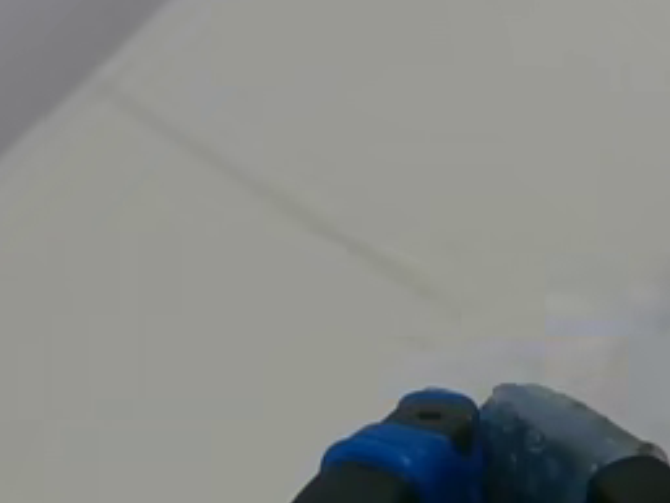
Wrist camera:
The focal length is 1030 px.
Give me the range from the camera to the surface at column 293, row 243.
Depth: 41.7 centimetres.
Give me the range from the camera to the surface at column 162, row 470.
Depth: 37.3 centimetres.
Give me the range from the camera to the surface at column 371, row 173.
Depth: 42.5 centimetres.
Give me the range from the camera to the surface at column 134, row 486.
Depth: 37.3 centimetres.
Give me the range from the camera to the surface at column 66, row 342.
Depth: 43.3 centimetres.
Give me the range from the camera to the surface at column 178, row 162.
Depth: 47.6 centimetres.
